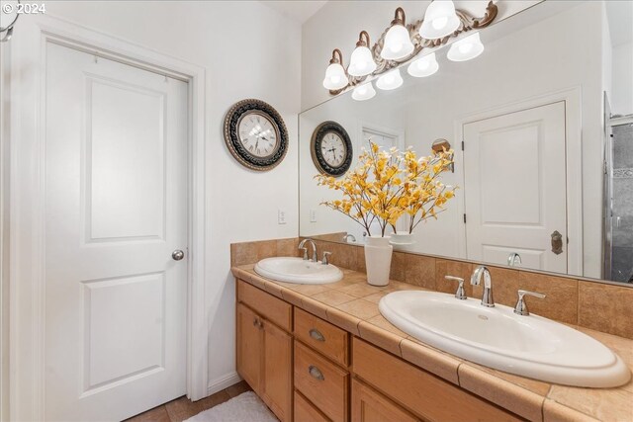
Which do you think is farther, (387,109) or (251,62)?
(251,62)

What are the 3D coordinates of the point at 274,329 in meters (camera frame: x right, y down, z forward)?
(-0.22, 0.62, 1.43)

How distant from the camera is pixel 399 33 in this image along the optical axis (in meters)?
1.44

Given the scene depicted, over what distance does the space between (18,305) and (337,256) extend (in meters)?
1.61

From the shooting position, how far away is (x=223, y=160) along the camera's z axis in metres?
1.81

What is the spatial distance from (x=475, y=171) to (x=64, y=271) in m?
2.06

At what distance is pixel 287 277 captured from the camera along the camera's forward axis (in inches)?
57.3

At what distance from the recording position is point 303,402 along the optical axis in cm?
126

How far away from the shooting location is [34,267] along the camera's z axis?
127 centimetres

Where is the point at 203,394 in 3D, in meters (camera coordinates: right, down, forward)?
(-0.71, 1.15, 1.73)

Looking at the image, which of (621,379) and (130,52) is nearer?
(621,379)

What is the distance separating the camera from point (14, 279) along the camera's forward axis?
48.1 inches

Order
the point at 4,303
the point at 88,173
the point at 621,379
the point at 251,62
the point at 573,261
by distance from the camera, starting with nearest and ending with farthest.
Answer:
the point at 621,379 → the point at 573,261 → the point at 4,303 → the point at 88,173 → the point at 251,62

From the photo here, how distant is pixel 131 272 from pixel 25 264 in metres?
0.43

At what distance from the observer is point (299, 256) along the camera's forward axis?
2156 millimetres

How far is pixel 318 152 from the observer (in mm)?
2072

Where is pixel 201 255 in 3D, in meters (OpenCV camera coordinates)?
(-0.71, 0.28, 1.70)

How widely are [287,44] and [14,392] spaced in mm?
2572

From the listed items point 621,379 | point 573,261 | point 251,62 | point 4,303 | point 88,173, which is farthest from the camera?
point 251,62

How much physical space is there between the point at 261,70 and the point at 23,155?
4.67 feet

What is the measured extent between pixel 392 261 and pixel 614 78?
3.61 feet

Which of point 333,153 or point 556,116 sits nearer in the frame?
point 556,116

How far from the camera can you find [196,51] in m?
1.72
